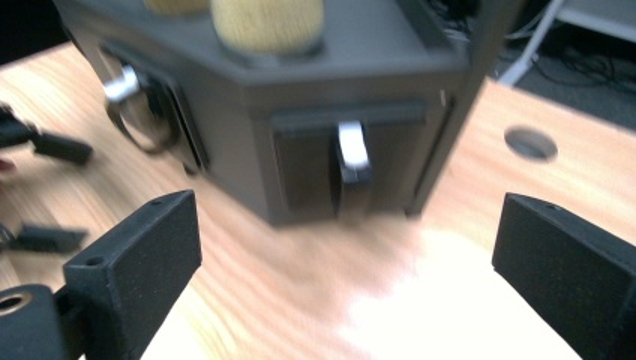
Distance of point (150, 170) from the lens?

28.8 centimeters

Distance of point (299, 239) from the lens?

25.1 centimeters

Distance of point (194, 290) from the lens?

22.0 centimeters

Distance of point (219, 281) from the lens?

22.6 centimeters

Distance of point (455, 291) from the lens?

22.5 centimeters

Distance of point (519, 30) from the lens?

183.2 centimeters

